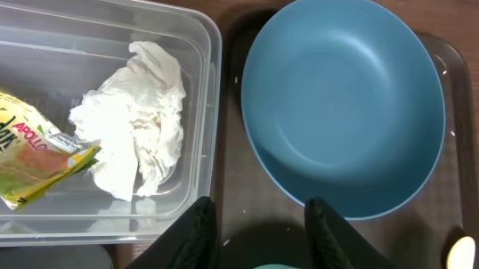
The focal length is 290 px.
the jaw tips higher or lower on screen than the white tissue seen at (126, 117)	lower
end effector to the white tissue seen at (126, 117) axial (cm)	10.6
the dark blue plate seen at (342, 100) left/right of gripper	right
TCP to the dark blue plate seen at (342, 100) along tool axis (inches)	8.1
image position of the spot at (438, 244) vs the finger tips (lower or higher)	lower
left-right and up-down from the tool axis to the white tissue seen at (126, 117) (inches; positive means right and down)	-3.6, 0.8
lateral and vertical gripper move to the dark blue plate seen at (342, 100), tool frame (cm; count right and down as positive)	8.8, 5.3
